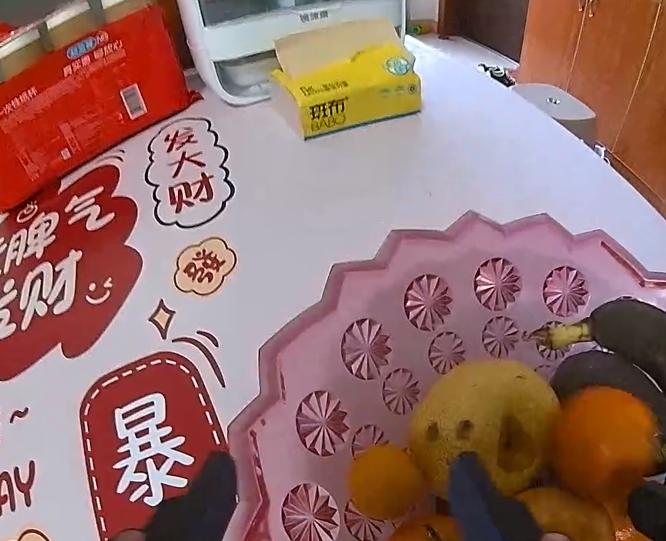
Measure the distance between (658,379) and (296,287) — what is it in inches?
9.02

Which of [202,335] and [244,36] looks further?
[244,36]

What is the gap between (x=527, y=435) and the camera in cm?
14.9

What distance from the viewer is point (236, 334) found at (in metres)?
0.259

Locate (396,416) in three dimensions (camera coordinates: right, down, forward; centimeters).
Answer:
(3.2, 7.1, 19.4)

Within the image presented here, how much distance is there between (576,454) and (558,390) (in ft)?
0.185

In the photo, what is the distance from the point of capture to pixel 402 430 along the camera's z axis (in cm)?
19.2

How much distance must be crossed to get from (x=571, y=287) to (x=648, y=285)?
4.9cm

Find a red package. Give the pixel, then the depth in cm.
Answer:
(69, 98), 37.7 cm

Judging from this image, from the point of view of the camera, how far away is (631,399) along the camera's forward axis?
0.123 meters

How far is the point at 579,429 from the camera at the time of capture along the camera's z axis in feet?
0.407

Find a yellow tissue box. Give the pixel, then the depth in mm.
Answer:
[352, 84], 378 mm

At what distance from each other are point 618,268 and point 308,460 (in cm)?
19.8

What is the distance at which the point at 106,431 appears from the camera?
8.64 inches

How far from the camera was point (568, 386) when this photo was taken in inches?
6.69

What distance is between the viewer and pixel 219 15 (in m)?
0.371

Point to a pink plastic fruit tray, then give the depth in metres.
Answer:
[476, 247], 0.215 metres

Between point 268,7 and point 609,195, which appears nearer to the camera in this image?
point 609,195

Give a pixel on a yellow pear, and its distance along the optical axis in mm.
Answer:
[482, 416], 150 mm

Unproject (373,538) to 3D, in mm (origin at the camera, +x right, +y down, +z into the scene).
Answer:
(18, 116, 154)

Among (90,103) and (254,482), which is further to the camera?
(90,103)
